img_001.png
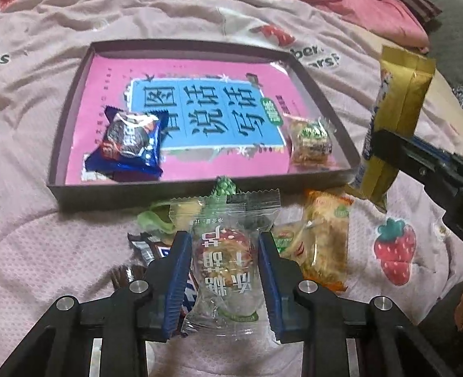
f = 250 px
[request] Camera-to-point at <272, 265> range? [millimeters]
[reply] 95 millimetres, roughly.
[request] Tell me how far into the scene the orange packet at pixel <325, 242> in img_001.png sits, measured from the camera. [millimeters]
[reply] The camera is 198 millimetres from the orange packet at pixel <325, 242> in img_001.png.
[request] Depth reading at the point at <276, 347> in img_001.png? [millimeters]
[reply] About 161 millimetres from the camera.
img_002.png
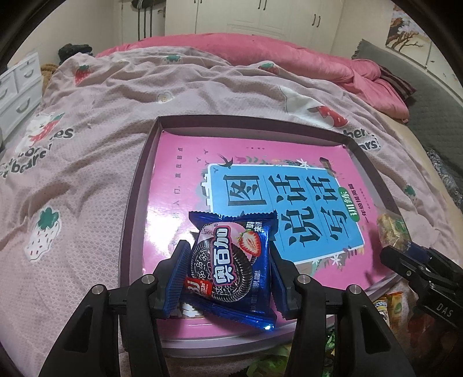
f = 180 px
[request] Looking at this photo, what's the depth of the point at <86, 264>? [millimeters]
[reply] It's 104 millimetres away.
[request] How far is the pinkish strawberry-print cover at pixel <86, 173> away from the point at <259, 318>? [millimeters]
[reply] Around 211 millimetres.
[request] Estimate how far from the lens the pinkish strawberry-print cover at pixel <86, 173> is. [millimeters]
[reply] Roughly 151 millimetres.
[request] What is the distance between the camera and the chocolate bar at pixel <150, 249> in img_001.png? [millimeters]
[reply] Estimated at 172 millimetres.
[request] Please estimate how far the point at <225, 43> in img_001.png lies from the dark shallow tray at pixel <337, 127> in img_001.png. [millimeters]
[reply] 196 millimetres or so.
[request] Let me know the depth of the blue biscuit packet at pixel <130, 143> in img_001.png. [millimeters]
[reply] The depth is 196 millimetres.
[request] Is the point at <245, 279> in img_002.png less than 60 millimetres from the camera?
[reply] No
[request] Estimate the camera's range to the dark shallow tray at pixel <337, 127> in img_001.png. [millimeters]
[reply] It's roughly 282 millimetres from the lens.
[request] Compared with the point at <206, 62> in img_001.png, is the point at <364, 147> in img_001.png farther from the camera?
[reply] No
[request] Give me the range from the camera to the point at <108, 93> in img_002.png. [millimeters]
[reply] Roughly 230 millimetres.
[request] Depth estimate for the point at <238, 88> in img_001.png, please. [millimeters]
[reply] Depth: 307 millimetres.
